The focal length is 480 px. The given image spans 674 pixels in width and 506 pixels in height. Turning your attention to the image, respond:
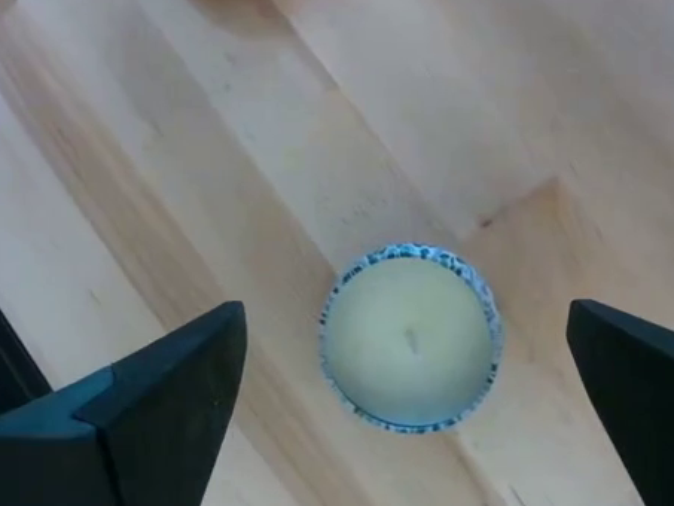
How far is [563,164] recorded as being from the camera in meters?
0.157

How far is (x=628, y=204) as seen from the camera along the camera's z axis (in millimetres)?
153

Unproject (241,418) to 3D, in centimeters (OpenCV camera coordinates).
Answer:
(-3.6, 6.4, 19.1)

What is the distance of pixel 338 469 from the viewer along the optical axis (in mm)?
182

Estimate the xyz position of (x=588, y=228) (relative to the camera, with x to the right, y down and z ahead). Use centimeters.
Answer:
(8.5, -0.8, 15.7)

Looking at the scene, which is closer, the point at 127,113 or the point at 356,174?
the point at 356,174

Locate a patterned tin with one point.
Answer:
(411, 337)

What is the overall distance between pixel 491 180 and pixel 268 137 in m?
0.082

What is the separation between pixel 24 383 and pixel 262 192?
0.443 feet

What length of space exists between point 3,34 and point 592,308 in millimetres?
244

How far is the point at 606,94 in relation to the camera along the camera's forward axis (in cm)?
15.2

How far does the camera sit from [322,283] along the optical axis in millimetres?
179

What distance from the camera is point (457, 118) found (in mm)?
164

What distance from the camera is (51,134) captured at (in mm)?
207

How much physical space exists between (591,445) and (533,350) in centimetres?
3.8

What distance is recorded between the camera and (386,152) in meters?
0.170

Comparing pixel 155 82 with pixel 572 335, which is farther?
pixel 155 82

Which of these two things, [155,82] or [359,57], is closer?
[359,57]
